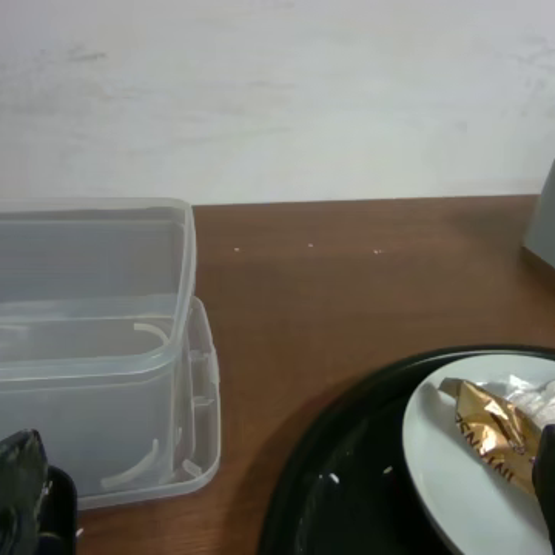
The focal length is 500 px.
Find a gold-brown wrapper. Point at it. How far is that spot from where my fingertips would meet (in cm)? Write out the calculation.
Where the fingertips would meet: at (290, 455), depth: about 9.5 cm
Gold-brown wrapper: at (501, 433), depth: about 30.3 cm
Ahead = object depth - fingertip depth = 30.3 - 9.5 = 20.8 cm
Right of the fingertips: about 12.6 cm
Down from the fingertips: about 6.1 cm
Distance = sqrt(ahead^2 + right^2 + down^2) = sqrt(20.8^2 + 12.6^2 + 6.1^2) = 25.1 cm
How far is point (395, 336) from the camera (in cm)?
42.0
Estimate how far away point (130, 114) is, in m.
0.55
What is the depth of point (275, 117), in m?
0.59
